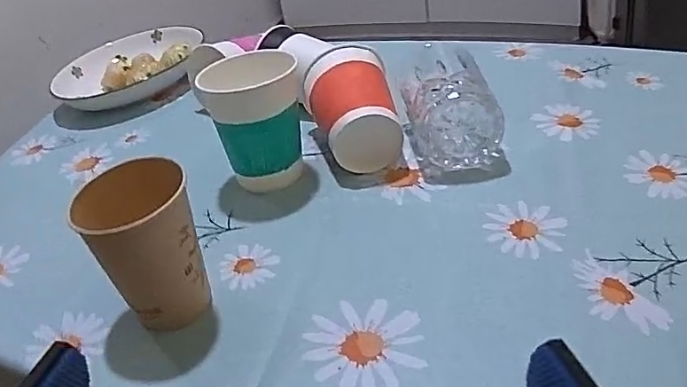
(1) A curtain is lowered over the photo from its top edge. Which of the brown paper cup at [165, 276] or the teal-sleeved cup at [248, 91] gets covered first?
Solution: the teal-sleeved cup
(2) What sign is the small white bowl at [90, 64]'s horizontal offset from centre if leftward counts as positive, negative or positive?
Solution: positive
(3) Hit the small white bowl at [90, 64] from its left side, as seen in the image: would it move toward the picture's middle?
Solution: yes
(4) Which side edge, right or left, could the brown paper cup at [165, 276] reach only after the longer sideways trip?
Solution: right
